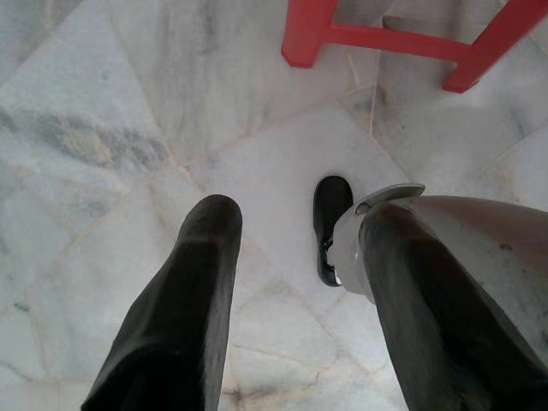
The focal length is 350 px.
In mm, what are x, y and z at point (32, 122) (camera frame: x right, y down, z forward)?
(-470, -161, 661)

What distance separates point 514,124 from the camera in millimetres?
616

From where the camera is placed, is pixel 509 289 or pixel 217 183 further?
pixel 217 183

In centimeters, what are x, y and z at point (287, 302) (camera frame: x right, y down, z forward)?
(1.8, 18.0, 65.4)

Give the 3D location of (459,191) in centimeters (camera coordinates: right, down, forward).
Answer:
(32.8, -2.8, 62.5)

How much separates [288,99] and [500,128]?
15.02 inches

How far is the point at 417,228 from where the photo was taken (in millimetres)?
84

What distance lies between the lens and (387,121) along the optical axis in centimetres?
62.3

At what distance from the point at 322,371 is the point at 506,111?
0.581 meters

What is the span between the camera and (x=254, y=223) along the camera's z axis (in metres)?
0.647

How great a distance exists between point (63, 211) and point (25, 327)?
10.01 inches

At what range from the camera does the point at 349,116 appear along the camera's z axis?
2.050ft

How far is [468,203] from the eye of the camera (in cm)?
17.8

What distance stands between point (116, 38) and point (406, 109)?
1.792 ft

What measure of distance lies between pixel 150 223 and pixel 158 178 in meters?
0.086

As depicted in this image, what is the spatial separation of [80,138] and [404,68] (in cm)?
61.2

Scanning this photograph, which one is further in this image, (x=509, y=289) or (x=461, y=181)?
(x=461, y=181)

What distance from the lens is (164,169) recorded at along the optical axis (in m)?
0.650

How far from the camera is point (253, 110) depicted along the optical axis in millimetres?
632

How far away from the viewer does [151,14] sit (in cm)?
63.3
